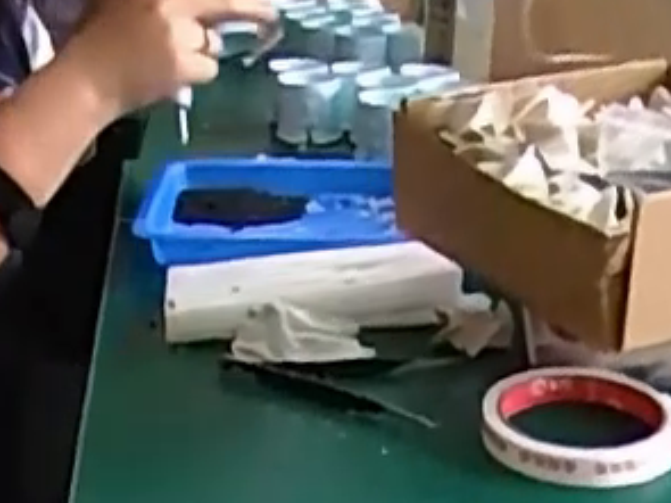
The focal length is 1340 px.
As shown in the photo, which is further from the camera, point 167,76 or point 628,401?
point 167,76

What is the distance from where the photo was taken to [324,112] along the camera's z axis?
1072 mm

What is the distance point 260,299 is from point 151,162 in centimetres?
32.8

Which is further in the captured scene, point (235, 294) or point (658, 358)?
point (235, 294)

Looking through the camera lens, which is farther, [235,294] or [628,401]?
[235,294]

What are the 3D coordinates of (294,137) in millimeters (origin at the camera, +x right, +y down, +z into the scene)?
(-34, -94, 1112)

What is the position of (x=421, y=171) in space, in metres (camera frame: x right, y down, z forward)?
(0.044, -0.040, 0.678)

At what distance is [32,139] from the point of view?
817 millimetres

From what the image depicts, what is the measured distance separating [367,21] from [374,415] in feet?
2.512

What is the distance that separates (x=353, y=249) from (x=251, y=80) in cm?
37.2

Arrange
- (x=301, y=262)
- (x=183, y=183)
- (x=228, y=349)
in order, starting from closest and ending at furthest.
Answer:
(x=228, y=349) → (x=301, y=262) → (x=183, y=183)

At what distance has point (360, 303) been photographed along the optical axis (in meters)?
0.732

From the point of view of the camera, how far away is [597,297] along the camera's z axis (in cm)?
54.4

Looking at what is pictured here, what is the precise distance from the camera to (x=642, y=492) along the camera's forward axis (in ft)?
1.907

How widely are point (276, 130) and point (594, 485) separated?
62.2 centimetres

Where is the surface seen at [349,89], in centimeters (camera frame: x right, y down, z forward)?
(1.1, -12.8, 105.7)

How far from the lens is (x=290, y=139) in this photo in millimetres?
1115

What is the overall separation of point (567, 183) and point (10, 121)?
36.8cm

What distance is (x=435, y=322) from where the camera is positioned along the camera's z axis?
2.384 ft

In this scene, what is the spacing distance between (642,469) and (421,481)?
0.325 ft

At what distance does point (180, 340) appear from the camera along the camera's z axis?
2.371 ft

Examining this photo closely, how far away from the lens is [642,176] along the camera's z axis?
63.7 centimetres

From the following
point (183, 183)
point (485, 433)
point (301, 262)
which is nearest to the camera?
point (485, 433)
